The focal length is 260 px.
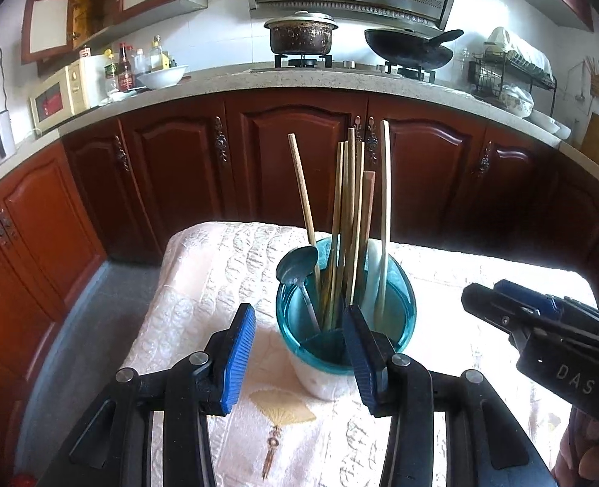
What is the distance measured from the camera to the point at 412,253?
355mm

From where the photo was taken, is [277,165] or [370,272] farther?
[277,165]

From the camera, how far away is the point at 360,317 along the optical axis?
0.106 metres

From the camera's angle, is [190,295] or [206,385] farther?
[190,295]

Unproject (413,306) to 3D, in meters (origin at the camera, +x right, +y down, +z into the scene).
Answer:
(0.098, 0.054, 0.201)

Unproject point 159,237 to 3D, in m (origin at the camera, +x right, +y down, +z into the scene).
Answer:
(-0.593, -0.029, 0.967)

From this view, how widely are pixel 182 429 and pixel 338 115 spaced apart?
730 millimetres

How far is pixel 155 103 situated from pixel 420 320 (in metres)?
0.861

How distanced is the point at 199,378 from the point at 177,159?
832 millimetres

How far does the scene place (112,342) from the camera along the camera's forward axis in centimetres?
78.5

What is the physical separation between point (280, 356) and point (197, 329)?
11.5cm

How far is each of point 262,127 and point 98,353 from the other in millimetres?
1060

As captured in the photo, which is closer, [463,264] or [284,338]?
[284,338]

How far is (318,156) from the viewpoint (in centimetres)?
72.4

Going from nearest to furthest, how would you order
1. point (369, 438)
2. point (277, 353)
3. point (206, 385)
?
1. point (206, 385)
2. point (369, 438)
3. point (277, 353)

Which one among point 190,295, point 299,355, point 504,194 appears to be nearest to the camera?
point 299,355

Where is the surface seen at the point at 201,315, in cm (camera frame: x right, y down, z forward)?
(-13.2, 9.7, 31.7)

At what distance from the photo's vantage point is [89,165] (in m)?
0.736

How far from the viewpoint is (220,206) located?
33.70 inches

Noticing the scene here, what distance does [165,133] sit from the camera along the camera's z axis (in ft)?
2.244

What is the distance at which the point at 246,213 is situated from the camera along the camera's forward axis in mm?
870

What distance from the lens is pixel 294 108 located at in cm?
63.5

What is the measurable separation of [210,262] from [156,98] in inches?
23.71
